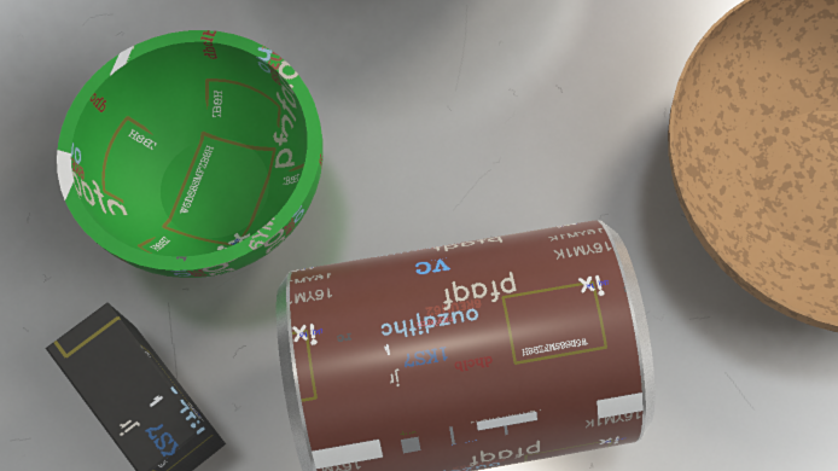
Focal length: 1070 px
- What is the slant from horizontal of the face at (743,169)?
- 22 degrees
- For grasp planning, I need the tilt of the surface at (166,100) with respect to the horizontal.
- 56 degrees
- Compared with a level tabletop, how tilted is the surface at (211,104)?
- 47 degrees
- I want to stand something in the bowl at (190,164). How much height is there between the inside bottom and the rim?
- 0.038 m
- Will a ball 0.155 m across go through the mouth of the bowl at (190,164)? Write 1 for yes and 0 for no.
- 0
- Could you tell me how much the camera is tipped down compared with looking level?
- 70 degrees
